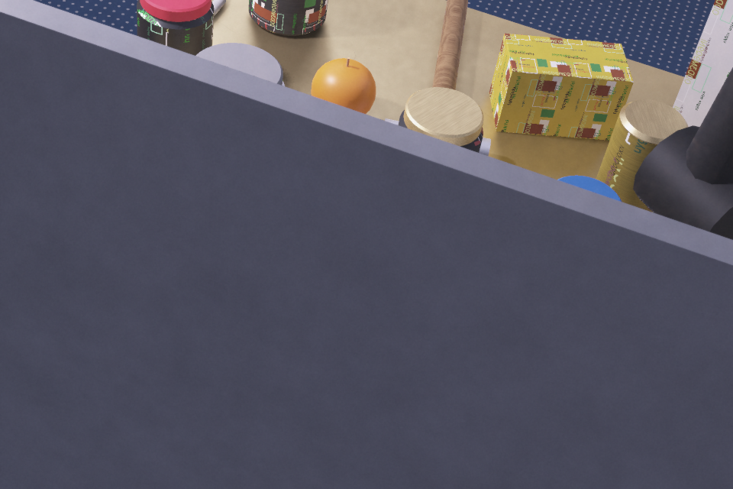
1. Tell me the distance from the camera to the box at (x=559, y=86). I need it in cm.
122.4 cm.
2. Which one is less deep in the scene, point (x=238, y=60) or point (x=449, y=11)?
Point (x=238, y=60).
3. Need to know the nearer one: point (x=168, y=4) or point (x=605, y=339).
Point (x=605, y=339).
